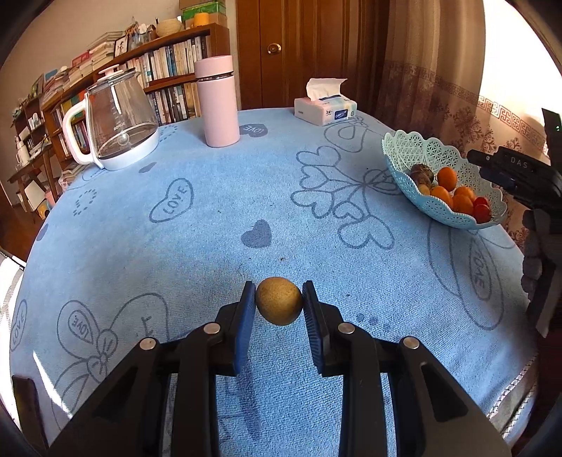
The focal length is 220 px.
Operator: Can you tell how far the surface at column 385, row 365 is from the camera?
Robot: 6.3 cm
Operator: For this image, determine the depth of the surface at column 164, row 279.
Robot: 17.5 cm
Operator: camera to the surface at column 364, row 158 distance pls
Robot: 32.3 cm
